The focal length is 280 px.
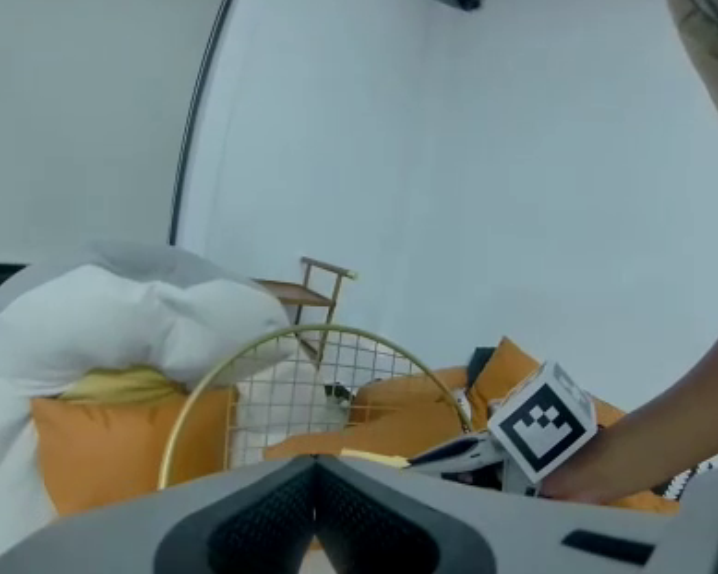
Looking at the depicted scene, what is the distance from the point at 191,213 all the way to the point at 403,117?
1.154m

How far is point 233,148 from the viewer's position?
95.2 cm

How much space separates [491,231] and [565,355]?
0.625 metres

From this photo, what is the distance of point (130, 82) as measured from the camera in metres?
0.730

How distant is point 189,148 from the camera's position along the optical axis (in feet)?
3.088

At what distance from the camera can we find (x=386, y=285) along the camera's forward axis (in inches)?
68.41

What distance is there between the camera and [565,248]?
1.053m

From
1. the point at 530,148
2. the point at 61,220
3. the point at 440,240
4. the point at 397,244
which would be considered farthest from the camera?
the point at 397,244

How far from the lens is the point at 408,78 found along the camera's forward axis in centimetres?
131.0

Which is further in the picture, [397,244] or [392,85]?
[397,244]

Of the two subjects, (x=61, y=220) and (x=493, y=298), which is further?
(x=493, y=298)

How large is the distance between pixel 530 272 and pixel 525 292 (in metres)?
0.090

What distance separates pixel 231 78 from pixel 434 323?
1441mm

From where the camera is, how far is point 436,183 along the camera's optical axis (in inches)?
58.20

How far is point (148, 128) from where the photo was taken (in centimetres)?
84.4

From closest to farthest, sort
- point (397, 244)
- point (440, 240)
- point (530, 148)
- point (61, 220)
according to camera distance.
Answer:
point (61, 220), point (530, 148), point (440, 240), point (397, 244)

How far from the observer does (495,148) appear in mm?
1255

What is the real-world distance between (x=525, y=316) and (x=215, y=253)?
1348 mm

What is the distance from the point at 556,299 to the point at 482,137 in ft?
2.744

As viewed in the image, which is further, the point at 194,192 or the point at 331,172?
the point at 331,172

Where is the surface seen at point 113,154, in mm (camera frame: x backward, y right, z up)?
(-791, -932, 558)

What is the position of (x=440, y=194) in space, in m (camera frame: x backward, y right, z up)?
(-1.468, 0.437, 0.491)

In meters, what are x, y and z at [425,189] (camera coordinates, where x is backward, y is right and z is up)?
(-1.526, 0.373, 0.541)
